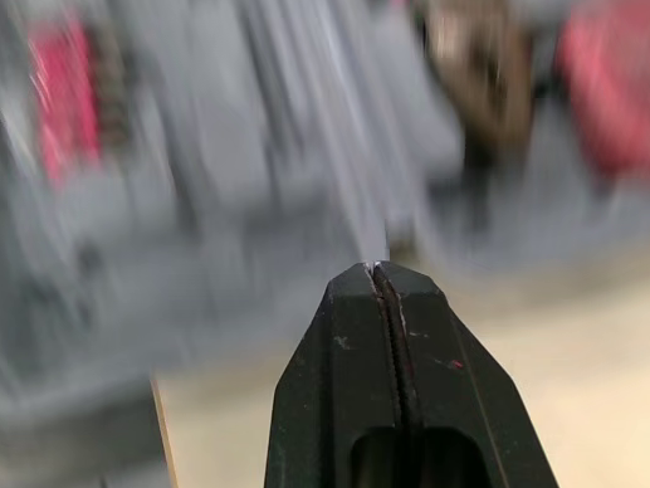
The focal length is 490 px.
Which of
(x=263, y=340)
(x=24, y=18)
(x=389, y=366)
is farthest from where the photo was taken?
(x=24, y=18)

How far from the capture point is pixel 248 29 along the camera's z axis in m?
0.146

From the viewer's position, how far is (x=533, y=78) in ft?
0.450

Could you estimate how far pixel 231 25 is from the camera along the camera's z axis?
14.5 centimetres

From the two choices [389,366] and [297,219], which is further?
[297,219]

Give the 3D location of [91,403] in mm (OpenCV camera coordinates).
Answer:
(-60, 41, 127)

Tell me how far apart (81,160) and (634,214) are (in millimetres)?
150

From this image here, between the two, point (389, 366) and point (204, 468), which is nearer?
point (389, 366)

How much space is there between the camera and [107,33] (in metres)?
0.153

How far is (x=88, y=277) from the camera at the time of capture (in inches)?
5.69

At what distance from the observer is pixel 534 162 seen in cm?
13.6

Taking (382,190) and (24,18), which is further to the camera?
(24,18)

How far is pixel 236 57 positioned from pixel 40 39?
0.061 m

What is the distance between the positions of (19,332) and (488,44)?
0.515 feet

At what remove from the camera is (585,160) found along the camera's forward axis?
0.440ft

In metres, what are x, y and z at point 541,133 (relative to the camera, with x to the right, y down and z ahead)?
(0.062, -0.031, 0.138)

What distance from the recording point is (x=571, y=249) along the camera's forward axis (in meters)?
0.120

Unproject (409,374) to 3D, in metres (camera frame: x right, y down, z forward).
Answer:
(0.011, 0.017, 0.063)

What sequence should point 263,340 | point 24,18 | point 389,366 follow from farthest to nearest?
1. point 24,18
2. point 263,340
3. point 389,366

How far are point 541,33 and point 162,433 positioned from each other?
0.160m

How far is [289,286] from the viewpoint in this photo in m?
0.132

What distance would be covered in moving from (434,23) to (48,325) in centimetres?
14.1

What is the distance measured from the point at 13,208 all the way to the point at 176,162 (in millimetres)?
52
